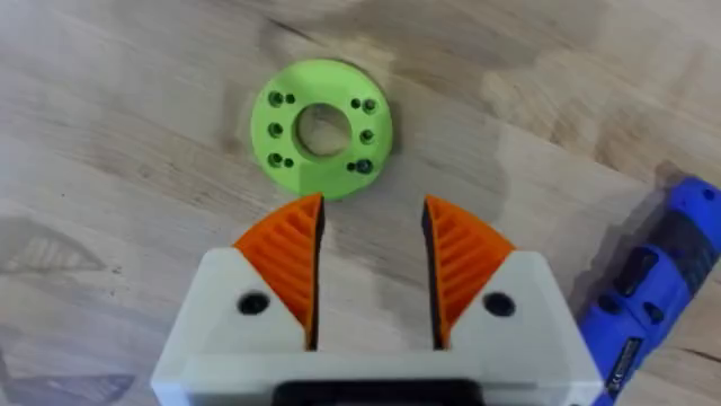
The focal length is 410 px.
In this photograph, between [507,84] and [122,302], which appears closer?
[507,84]

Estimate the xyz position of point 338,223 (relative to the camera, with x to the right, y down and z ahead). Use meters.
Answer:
(-0.019, 0.019, 0.298)

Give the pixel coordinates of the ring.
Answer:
(323, 128)

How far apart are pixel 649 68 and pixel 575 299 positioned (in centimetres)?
17.2

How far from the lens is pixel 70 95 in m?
0.27

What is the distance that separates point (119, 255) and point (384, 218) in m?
0.20

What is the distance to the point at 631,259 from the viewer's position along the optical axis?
285 mm

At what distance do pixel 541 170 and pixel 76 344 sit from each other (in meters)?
0.38

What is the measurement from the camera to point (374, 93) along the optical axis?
25.2 cm

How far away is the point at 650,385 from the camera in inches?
13.58

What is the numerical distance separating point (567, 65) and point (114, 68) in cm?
29.2

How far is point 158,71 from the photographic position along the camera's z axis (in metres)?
0.27

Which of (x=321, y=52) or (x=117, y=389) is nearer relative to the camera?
(x=321, y=52)

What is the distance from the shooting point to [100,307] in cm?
32.0

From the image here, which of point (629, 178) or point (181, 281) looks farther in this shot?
point (181, 281)

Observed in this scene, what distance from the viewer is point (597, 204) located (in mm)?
294

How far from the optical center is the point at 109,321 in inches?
12.75

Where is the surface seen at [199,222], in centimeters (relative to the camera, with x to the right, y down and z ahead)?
(-12.0, 1.8, 29.8)
